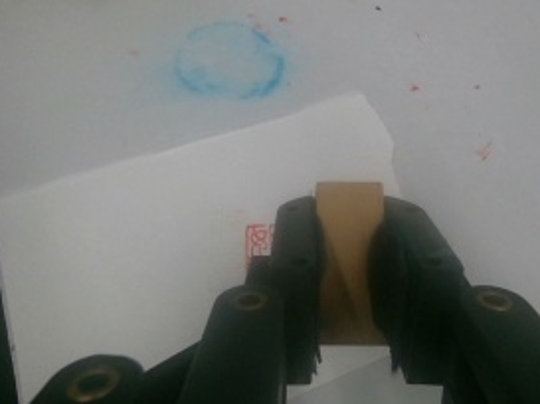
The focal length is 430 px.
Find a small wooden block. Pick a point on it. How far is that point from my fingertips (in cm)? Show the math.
Where the fingertips would meet: at (345, 246), depth ≈ 11.2 cm
Small wooden block: at (349, 201), depth ≈ 9.9 cm
Forward = object depth - fingertip depth = 9.9 - 11.2 = -1.3 cm
Right of the fingertips ≈ 0.0 cm
Down from the fingertips ≈ -1.1 cm
Total distance = sqrt(forward^2 + right^2 + down^2) = sqrt((-1.3)^2 + 0.0^2 + (-1.1)^2) = 1.7 cm
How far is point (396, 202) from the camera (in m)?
0.10
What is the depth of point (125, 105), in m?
0.18
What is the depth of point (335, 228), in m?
0.10
